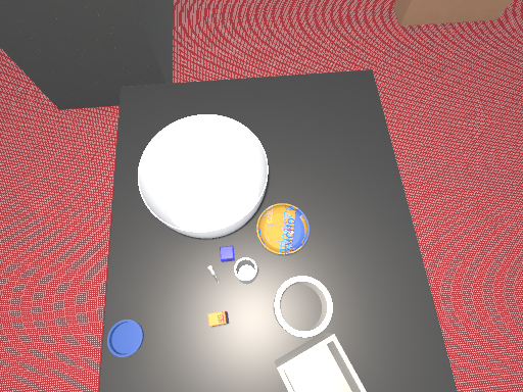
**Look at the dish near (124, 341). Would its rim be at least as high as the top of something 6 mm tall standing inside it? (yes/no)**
Yes.

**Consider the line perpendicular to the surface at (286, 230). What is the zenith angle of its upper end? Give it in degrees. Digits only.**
0

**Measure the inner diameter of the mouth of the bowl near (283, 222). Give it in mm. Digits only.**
90

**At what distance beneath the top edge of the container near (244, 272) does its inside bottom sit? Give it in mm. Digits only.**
52

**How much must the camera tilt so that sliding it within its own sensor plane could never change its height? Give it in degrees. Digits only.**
21

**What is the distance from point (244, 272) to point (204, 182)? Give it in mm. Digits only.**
190

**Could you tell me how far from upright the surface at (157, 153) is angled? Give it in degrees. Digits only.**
6

